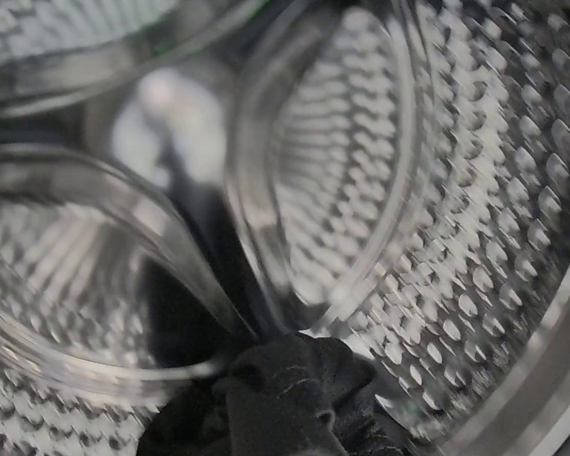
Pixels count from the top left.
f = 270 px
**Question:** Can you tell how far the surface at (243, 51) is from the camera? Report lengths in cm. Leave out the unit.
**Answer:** 16.9

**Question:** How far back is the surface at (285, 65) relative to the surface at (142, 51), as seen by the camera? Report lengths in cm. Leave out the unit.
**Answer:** 4.8

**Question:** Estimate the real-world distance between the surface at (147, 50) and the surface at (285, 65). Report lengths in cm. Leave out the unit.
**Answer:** 9.6

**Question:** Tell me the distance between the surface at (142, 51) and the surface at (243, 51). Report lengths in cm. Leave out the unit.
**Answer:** 6.5

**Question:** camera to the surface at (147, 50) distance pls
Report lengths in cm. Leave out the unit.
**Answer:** 14.1

